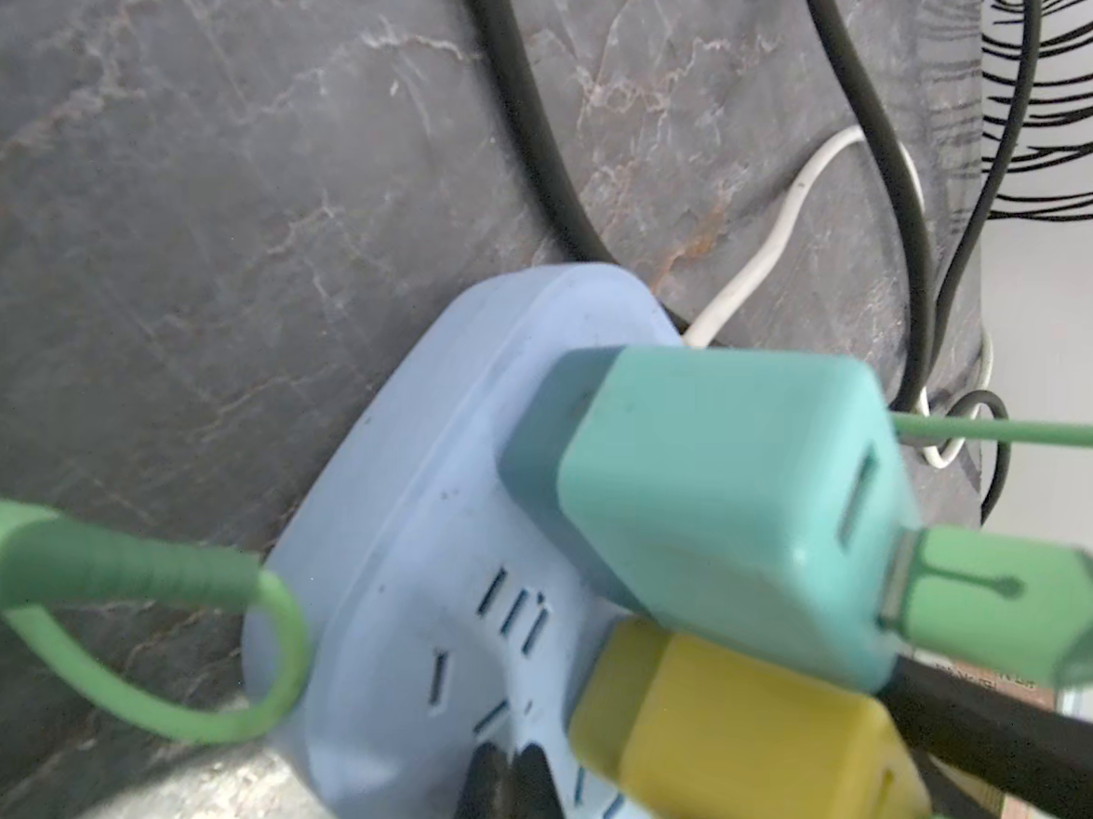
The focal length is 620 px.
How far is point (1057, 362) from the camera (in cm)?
40.7
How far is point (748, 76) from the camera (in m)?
0.188
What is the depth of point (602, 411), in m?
0.084
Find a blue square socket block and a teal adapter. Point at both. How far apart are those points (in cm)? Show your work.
Blue square socket block: at (457, 616), depth ≈ 9.1 cm
Teal adapter: at (712, 472), depth ≈ 6.9 cm
Difference in the image plane ≈ 3.7 cm
Depth difference = 9.1 − 6.9 = 2.2 cm
Straight-line distance = √(difference in the image plane² + depth difference²) = √(3.7² + 2.2²) = 4.3 cm
